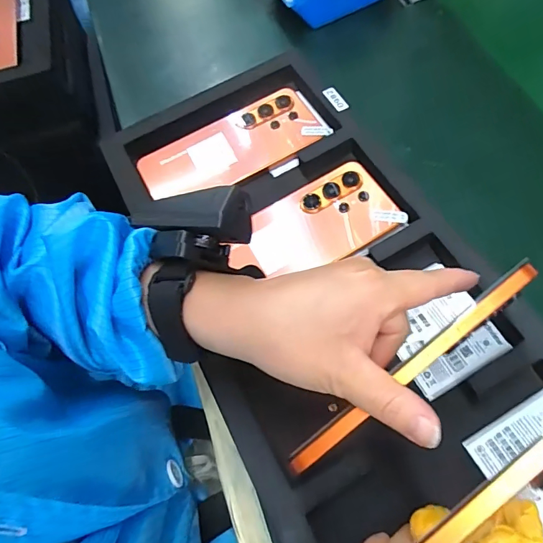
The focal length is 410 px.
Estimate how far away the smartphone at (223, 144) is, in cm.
39.5
